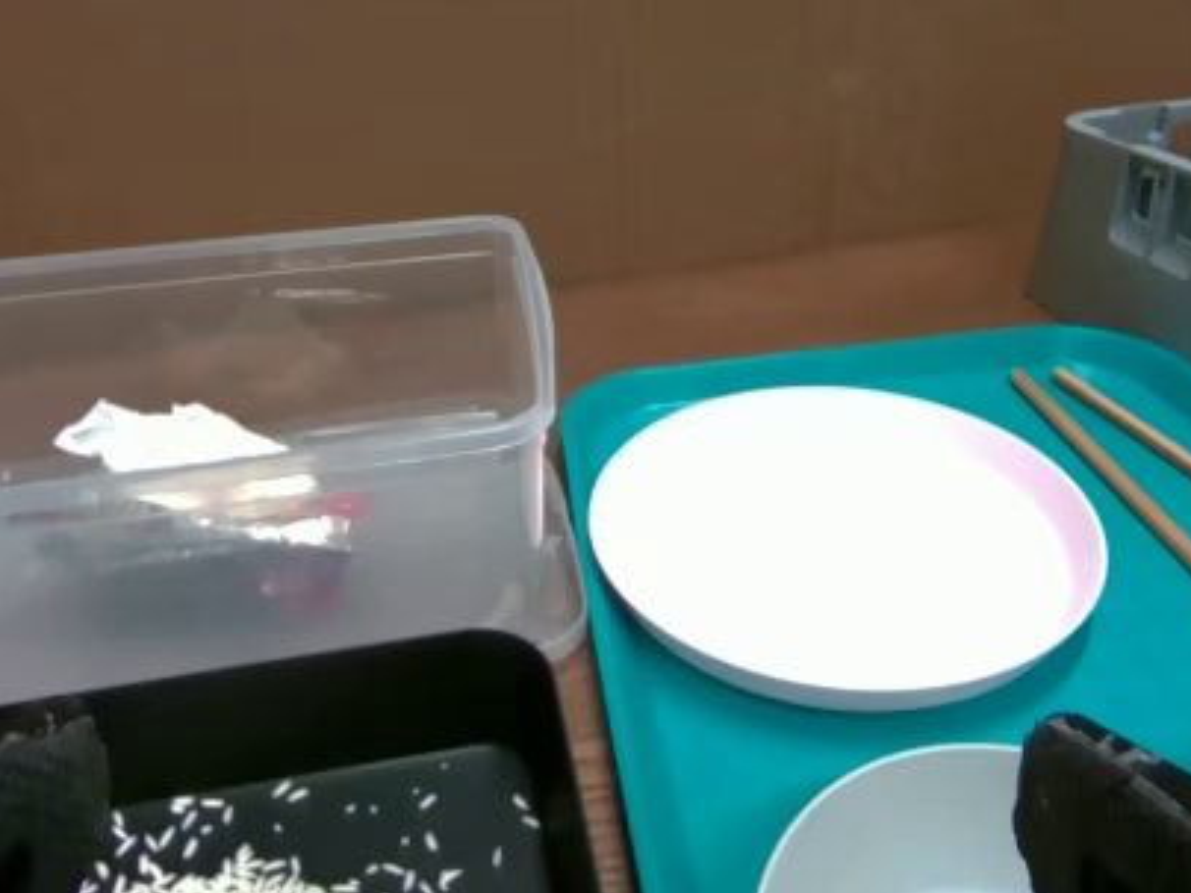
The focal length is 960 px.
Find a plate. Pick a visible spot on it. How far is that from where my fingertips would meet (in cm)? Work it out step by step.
Where the fingertips would meet: pixel (557, 752), depth ≈ 9.5 cm
Plate: pixel (847, 543), depth ≈ 37.2 cm
Forward = object depth - fingertip depth = 37.2 - 9.5 = 27.7 cm
Right of the fingertips ≈ 11.0 cm
Down from the fingertips ≈ 1.7 cm
Straight-line distance = √(forward² + right² + down²) = √(27.7² + 11.0² + 1.7²) = 29.9 cm
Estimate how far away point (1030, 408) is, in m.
0.455
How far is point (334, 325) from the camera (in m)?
0.443
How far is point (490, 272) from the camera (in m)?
0.428
